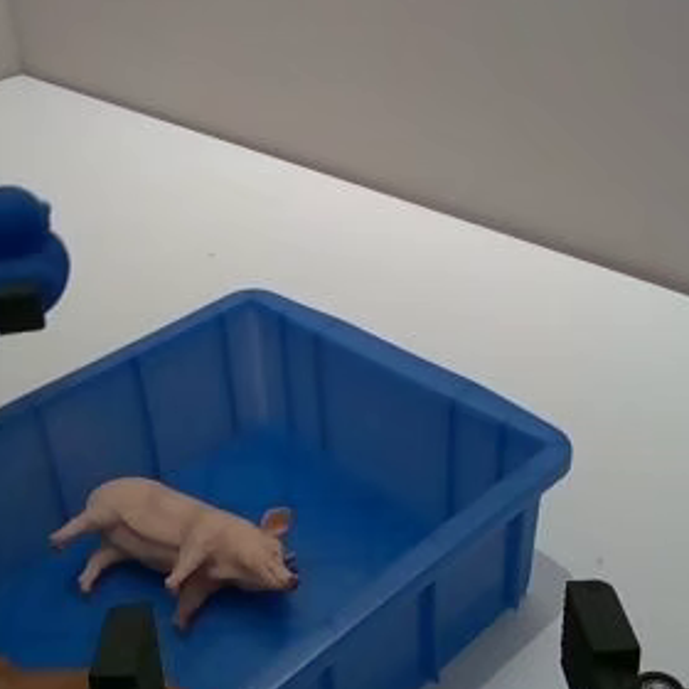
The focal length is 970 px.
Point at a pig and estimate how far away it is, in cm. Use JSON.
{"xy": [207, 549], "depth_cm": 36.4}
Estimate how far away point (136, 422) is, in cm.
41.3
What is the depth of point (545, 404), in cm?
48.2
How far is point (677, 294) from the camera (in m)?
0.557
